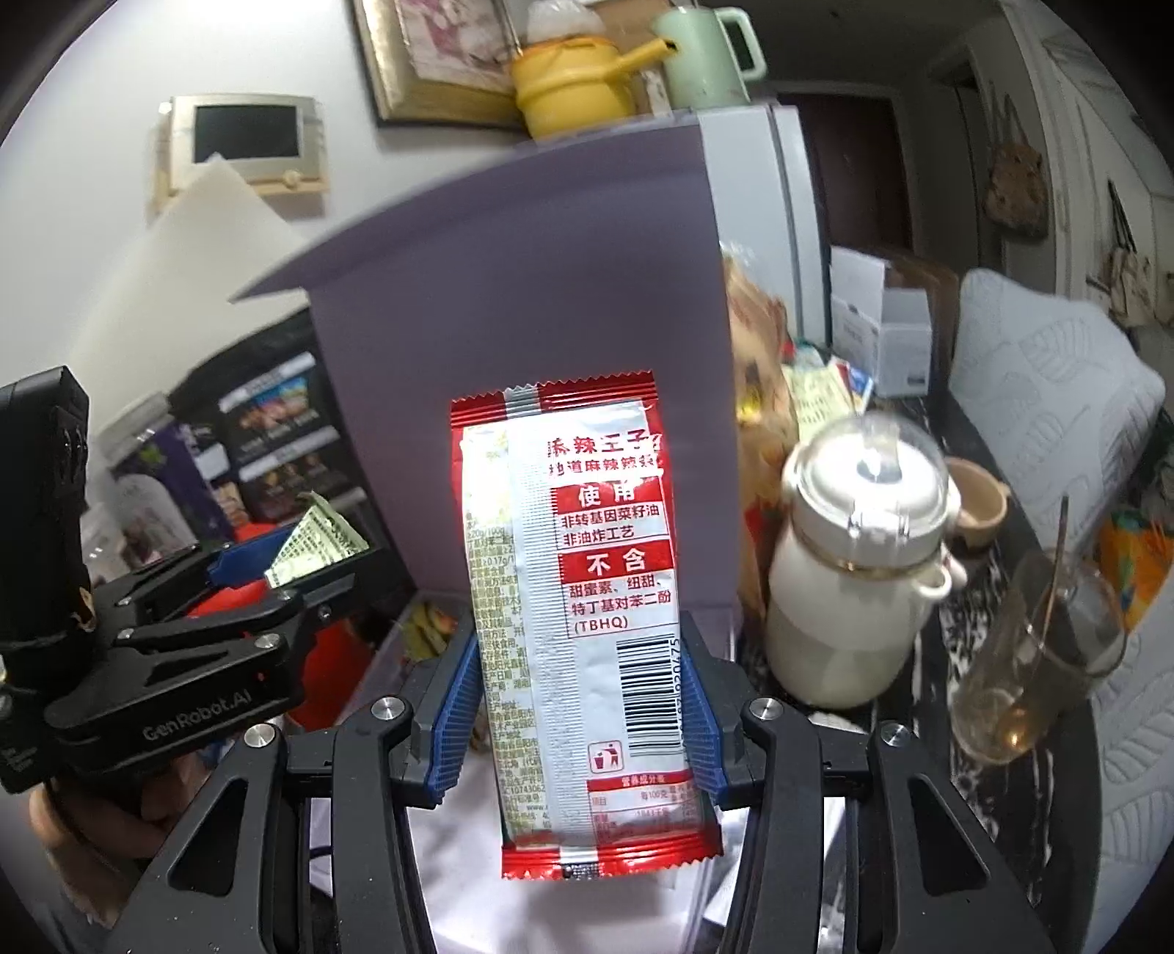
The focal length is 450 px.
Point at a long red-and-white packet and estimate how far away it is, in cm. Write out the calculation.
Location: (560, 472)
Opposite edges: (479, 642), (677, 617)
Apparent size = √((677 − 479)² + (642 − 617)²) = 200 px
Physical size ≈ 4.6 cm
Depth = focal length × physical size / apparent size = 450 × 4.6 / 200 = 10.3 cm
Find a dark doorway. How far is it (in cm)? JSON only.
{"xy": [858, 177], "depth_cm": 220.1}
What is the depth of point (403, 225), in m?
0.161
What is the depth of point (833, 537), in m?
0.170
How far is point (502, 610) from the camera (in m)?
0.102
